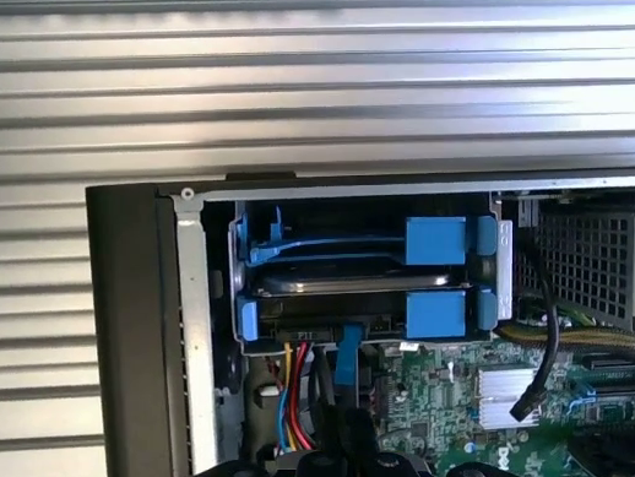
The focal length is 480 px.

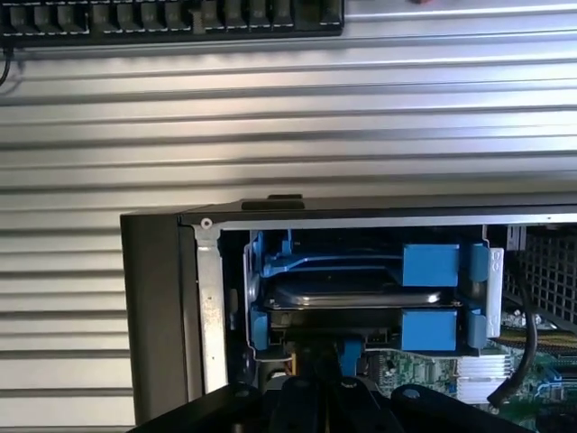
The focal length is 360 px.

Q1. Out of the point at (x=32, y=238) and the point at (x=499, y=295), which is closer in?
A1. The point at (x=499, y=295).

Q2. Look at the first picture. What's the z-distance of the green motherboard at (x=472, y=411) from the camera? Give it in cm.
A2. 36.5 cm.

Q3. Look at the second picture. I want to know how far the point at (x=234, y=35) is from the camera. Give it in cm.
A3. 30.2 cm.

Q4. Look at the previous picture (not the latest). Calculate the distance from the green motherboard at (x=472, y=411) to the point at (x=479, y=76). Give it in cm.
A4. 25.6 cm.

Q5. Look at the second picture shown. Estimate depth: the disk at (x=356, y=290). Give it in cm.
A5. 18.3 cm.

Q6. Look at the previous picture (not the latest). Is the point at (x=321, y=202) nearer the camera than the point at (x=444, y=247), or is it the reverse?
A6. The point at (x=444, y=247).

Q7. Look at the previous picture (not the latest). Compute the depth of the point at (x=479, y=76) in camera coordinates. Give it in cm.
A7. 37.3 cm.

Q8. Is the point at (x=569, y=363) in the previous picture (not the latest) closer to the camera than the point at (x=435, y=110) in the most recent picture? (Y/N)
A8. N.

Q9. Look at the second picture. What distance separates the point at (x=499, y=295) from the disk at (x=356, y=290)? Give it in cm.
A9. 6.9 cm.

